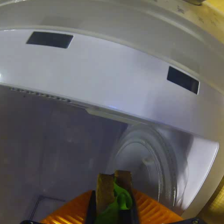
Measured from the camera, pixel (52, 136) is 13.4 in away.
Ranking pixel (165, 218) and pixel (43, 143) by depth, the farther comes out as pixel (43, 143).
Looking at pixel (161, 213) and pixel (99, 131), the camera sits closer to pixel (161, 213).
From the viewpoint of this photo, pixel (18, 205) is 12.2 in away.
